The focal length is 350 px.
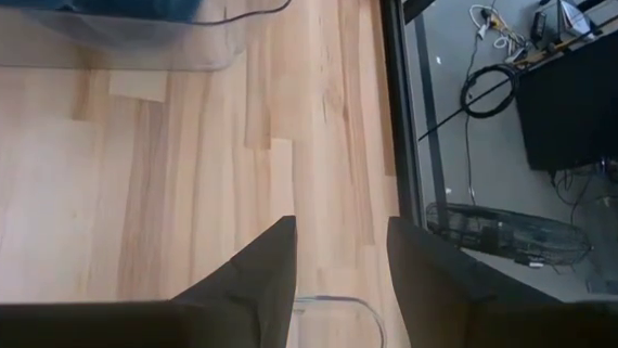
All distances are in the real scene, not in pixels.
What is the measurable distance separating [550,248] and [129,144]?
1269 mm

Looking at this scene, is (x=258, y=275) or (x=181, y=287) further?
(x=181, y=287)

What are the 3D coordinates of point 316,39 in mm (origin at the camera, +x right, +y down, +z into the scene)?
(8, -152, 395)

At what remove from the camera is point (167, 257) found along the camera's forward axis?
0.275 meters

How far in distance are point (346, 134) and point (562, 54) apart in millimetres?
2191

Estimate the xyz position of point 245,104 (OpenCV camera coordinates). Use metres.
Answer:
(-0.060, -0.066, 0.335)

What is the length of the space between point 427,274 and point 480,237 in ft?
4.352

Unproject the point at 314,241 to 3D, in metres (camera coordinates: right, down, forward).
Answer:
(0.006, 0.065, 0.339)

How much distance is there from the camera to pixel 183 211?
0.288 m

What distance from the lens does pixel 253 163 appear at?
32.6cm

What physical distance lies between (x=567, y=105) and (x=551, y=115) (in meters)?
0.094

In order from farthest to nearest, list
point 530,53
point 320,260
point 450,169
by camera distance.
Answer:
1. point 530,53
2. point 450,169
3. point 320,260

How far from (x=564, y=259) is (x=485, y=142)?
98.2cm

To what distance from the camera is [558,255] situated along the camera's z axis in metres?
1.093

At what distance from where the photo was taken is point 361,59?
422mm

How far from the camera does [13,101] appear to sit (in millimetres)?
249

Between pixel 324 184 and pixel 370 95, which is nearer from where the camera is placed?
pixel 324 184

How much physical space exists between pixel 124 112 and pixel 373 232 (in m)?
0.262

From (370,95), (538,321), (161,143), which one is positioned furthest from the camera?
(370,95)

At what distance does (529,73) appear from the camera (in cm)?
209.3

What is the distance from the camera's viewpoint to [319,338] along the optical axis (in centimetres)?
32.0

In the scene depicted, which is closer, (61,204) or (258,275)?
(258,275)

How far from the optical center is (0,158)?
0.784ft
